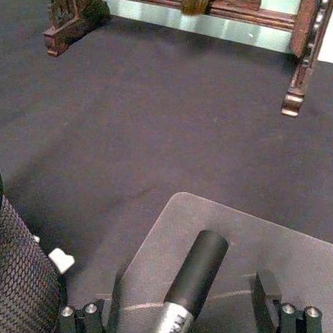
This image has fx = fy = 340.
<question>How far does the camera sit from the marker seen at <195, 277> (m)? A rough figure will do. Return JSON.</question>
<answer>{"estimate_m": 0.18}</answer>
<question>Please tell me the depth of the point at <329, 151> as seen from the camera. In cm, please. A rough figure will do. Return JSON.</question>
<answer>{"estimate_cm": 25}</answer>
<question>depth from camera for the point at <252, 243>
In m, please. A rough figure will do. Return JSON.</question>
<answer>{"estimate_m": 0.21}</answer>
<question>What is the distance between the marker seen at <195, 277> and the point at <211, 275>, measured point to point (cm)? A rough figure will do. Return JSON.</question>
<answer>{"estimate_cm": 1}</answer>
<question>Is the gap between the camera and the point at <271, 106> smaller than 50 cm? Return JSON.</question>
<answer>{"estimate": true}</answer>
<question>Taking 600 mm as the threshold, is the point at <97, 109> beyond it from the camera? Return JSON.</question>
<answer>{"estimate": false}</answer>
